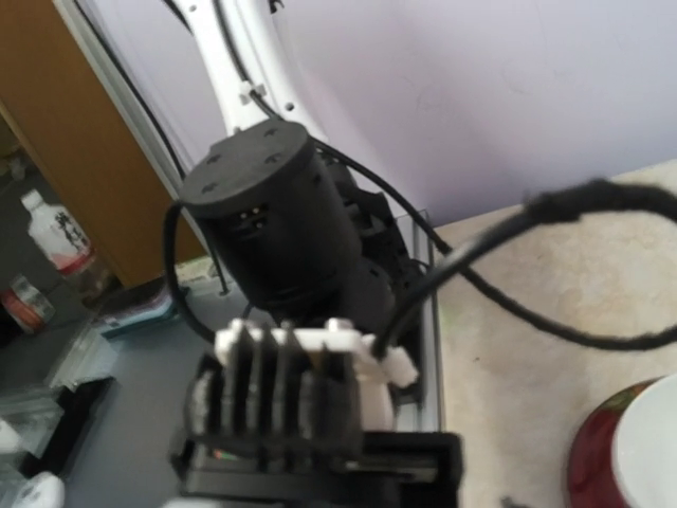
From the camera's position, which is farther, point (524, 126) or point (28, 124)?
point (28, 124)

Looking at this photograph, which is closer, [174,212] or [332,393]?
[332,393]

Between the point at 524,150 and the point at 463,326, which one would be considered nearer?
the point at 463,326

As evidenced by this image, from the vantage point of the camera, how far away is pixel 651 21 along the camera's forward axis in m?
0.538

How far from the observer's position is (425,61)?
60.6 cm

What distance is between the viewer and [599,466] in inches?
12.89

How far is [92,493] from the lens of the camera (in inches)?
20.86

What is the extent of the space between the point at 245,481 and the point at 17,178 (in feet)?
17.941

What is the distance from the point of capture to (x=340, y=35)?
599 millimetres

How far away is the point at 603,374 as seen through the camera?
1.354ft

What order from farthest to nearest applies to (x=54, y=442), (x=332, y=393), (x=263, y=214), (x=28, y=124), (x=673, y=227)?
(x=28, y=124)
(x=54, y=442)
(x=673, y=227)
(x=263, y=214)
(x=332, y=393)

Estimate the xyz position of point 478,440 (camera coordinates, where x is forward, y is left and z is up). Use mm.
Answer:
(416, -118, -151)

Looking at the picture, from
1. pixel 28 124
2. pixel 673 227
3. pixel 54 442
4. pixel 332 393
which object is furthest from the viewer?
pixel 28 124

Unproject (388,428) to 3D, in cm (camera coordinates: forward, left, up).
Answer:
(18.0, -1.9, -6.0)

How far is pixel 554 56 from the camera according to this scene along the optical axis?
0.581 meters

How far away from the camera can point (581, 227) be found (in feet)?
1.858

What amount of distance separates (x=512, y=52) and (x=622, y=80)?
14.2 cm

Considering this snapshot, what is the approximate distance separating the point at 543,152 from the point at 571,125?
0.164 feet

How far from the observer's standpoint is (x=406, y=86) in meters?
0.626

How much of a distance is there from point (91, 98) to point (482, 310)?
1.143 metres

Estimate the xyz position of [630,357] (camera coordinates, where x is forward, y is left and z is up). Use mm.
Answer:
(412, -248, -86)

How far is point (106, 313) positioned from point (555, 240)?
61.4 centimetres

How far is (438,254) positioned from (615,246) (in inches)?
7.96
